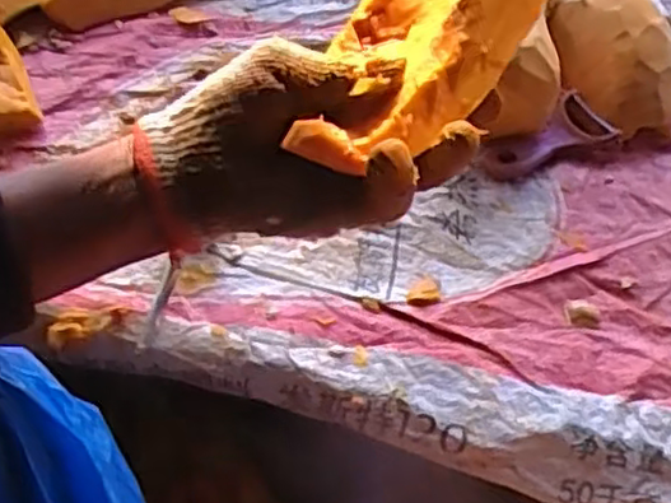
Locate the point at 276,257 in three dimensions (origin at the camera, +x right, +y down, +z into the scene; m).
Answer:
(-0.043, 0.004, 0.635)

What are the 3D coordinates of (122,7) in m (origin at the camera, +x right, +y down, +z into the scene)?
(-0.197, -0.226, 0.781)

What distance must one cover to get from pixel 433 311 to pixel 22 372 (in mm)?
307

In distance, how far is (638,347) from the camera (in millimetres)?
618

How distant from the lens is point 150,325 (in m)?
0.587

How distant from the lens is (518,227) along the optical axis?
2.243 feet

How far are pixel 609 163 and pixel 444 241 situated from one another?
0.573ft

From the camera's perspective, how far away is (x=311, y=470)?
0.709m

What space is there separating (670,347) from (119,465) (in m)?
0.399

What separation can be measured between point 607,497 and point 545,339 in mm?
110

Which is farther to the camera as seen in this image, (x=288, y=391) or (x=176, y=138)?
(x=288, y=391)

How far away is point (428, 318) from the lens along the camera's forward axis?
61.5cm

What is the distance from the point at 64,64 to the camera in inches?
29.00

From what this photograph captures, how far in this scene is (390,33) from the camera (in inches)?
16.26

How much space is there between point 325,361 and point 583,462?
17.7 centimetres

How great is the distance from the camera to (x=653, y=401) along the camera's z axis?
591 millimetres

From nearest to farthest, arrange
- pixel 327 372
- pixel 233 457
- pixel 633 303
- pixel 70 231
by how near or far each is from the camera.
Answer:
pixel 70 231 < pixel 327 372 < pixel 633 303 < pixel 233 457

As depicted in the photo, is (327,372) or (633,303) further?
(633,303)

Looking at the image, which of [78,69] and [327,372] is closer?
[327,372]

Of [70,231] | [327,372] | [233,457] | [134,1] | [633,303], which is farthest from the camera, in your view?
[134,1]

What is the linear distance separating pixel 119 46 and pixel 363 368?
37.9 centimetres

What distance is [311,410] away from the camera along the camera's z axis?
582 mm

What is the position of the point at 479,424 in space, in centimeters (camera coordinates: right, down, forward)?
(9.2, 11.1, 57.1)
